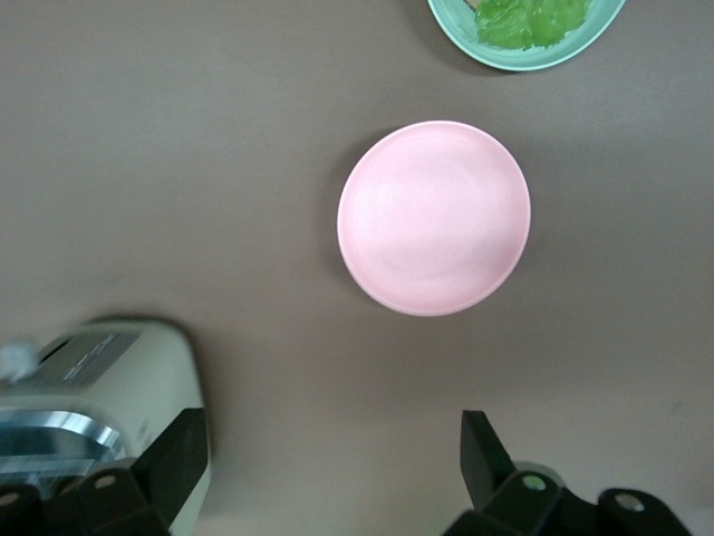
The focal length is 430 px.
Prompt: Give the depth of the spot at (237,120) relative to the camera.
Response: About 16.6 inches.

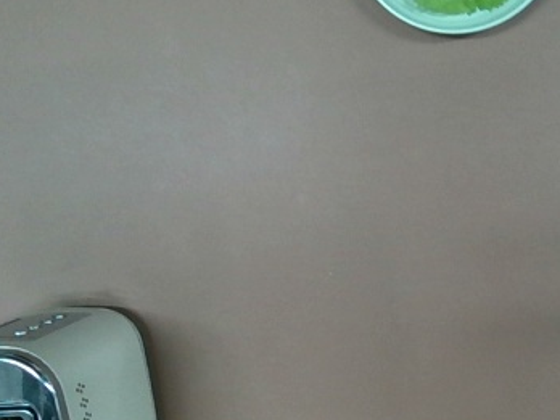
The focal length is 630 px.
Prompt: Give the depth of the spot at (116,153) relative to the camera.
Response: About 26.8 inches.

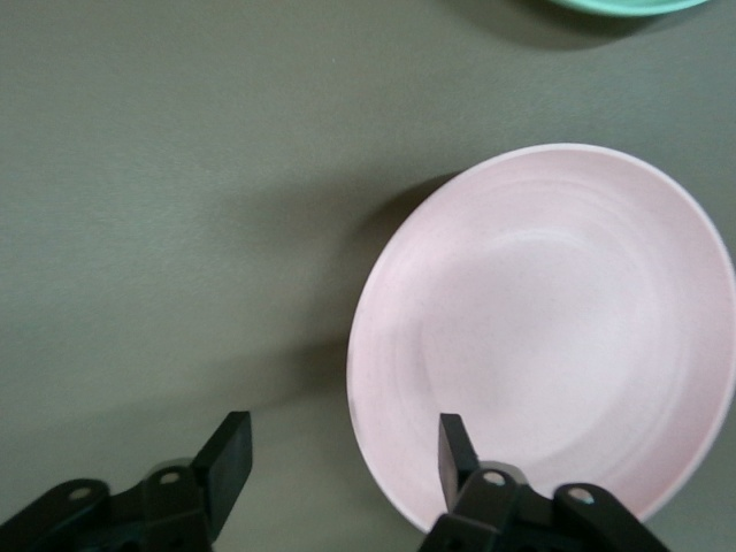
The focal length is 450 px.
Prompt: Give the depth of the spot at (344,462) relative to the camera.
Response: About 9.1 inches.

